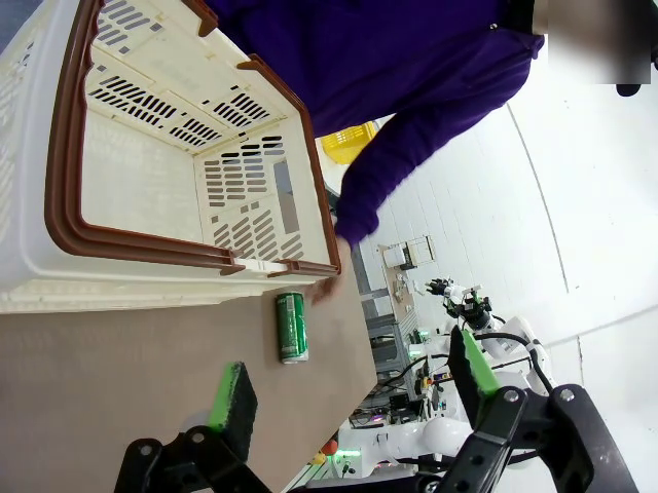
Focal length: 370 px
**Question:** From the camera, how far is the spot at pixel (583, 213)? [cm] Just the number.
**Answer:** 356.9

**Question:** Estimate how far from the lens the spot at pixel (398, 384) is. [cm] Just the number.
**Answer:** 286.0

**Question:** Which of the spot at pixel (344, 456) and the spot at pixel (273, 80) is at the greater distance from the camera?
**Answer:** spot at pixel (344, 456)

**Question:** How far off is the spot at pixel (479, 446) from whoever took this picture? [cm] Just the number.
**Answer:** 8.0

